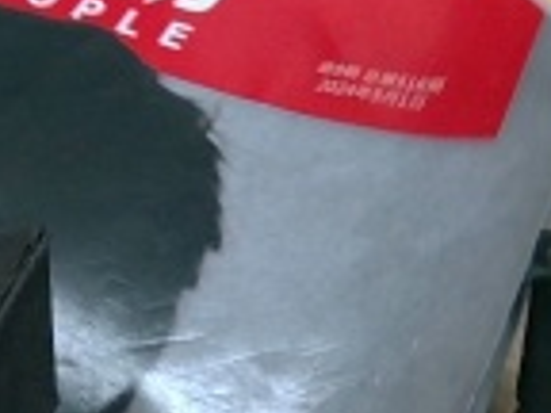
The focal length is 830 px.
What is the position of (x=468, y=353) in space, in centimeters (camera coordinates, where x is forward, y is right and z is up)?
(9.6, 2.2, -1.7)

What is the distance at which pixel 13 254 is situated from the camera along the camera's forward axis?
0.085 m

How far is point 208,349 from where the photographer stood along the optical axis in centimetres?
9.6

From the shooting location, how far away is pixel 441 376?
95 mm

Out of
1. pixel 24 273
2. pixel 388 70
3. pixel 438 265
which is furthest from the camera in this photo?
pixel 388 70

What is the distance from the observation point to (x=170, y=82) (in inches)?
5.20

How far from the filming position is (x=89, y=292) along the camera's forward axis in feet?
0.327

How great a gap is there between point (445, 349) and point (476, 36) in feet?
0.184

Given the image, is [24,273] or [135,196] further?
[135,196]

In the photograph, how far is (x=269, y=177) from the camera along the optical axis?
114 millimetres

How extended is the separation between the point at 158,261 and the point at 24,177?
2.6cm

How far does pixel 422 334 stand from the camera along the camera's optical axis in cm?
9.8

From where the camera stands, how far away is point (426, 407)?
0.094 meters

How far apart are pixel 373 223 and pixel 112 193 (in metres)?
0.035

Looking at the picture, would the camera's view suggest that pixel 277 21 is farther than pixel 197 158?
Yes

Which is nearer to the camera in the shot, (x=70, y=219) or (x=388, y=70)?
(x=70, y=219)

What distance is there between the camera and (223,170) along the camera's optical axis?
11.5cm

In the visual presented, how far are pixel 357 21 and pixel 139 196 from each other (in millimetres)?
49

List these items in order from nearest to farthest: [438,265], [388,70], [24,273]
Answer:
1. [24,273]
2. [438,265]
3. [388,70]

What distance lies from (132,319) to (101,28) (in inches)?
2.59

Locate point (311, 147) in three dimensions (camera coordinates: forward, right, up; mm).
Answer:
(120, 5, 8)

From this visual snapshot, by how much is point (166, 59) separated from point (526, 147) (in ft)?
0.191

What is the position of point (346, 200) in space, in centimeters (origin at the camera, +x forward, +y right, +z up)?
(11.0, 0.9, 0.1)
